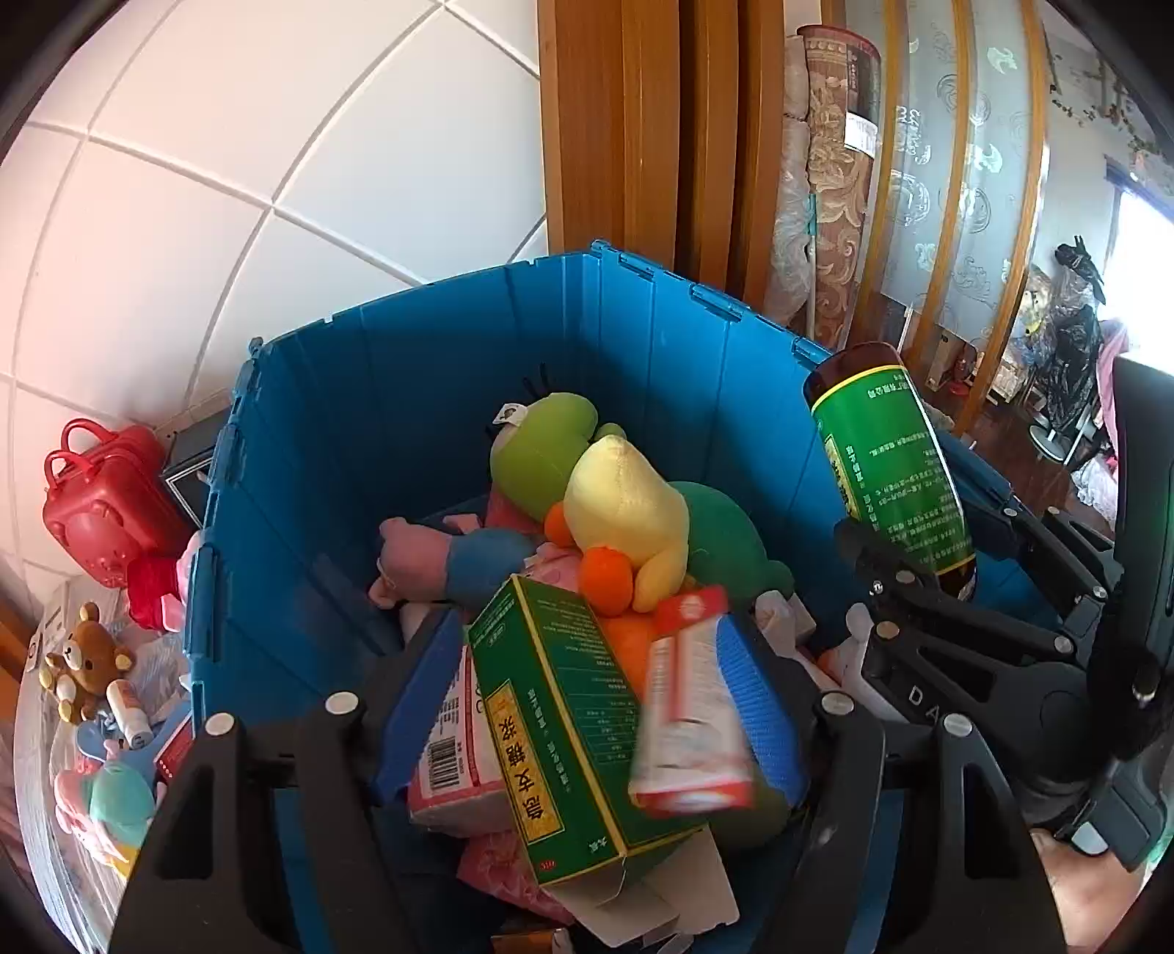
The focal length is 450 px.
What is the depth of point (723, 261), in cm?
77.6
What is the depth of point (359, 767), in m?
0.063
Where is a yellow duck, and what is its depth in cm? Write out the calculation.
Location: (621, 505)
Opposite edges: (578, 461), (682, 580)
Size in pixels = √((682 - 578)² + (580 - 461)²) = 158 px
Physical size ≈ 10.0 cm
Depth = focal length · physical size / size in pixels = 450 · 10.0 / 158 = 28.5 cm
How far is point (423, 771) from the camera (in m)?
0.207
